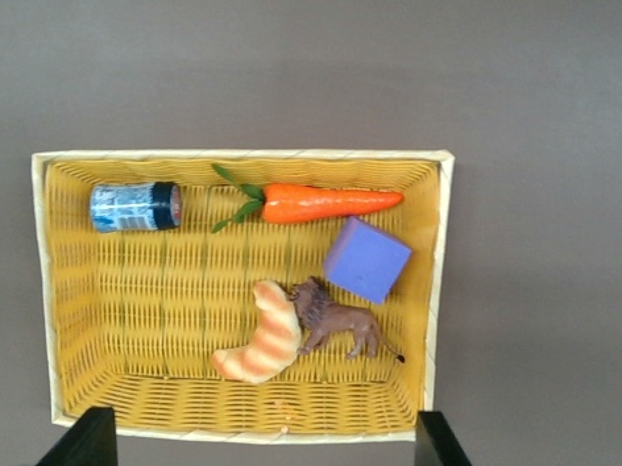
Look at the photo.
How far should the end effector advance along its axis to be level with the yellow basket seen at (141, 306) in cm? 38.8 cm
So is the yellow basket seen at (141, 306) left of the fingers, or right of them? left
